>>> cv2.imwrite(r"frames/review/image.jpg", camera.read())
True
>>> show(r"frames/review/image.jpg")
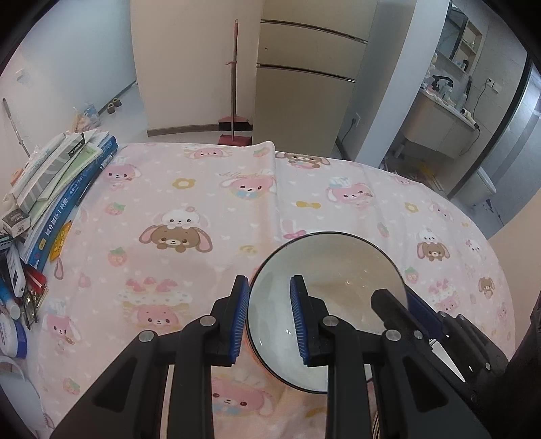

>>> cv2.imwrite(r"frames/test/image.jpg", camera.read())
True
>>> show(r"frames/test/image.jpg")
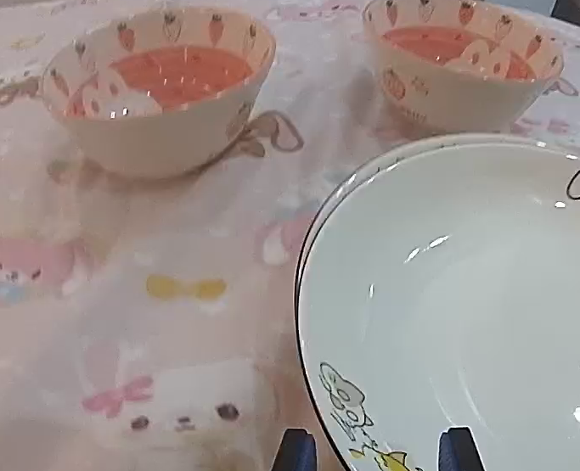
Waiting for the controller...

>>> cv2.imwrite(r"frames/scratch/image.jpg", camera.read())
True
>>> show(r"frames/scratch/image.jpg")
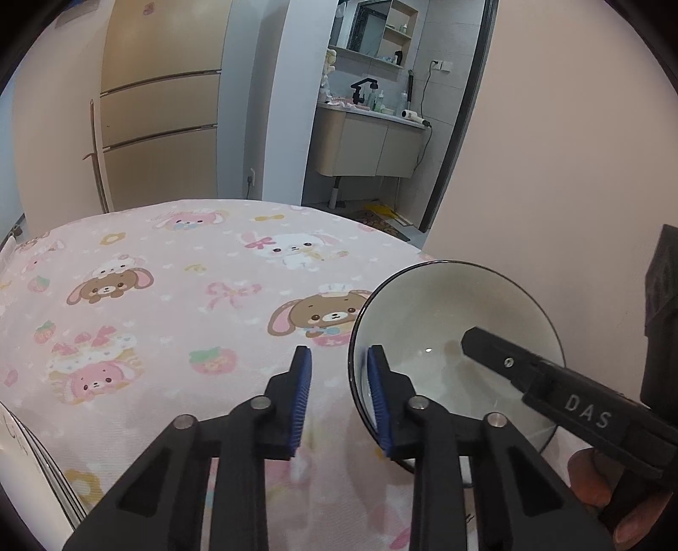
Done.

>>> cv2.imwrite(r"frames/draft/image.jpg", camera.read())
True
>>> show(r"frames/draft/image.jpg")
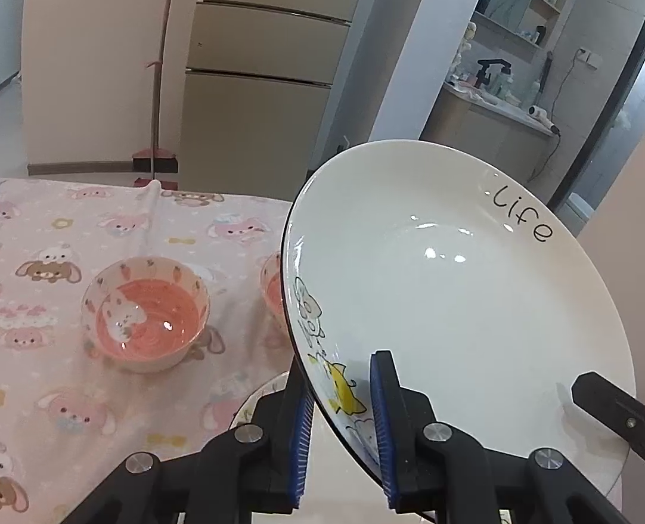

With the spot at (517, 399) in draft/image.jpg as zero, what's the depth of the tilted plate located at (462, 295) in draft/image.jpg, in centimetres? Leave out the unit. 2.8
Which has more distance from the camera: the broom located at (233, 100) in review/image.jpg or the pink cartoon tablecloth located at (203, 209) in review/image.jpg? broom
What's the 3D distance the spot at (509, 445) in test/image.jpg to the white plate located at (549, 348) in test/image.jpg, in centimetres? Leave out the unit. 4.6
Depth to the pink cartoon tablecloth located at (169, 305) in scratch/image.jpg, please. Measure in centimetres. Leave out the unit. 17.3
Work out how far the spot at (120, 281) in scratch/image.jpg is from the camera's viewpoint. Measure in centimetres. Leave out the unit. 17.6
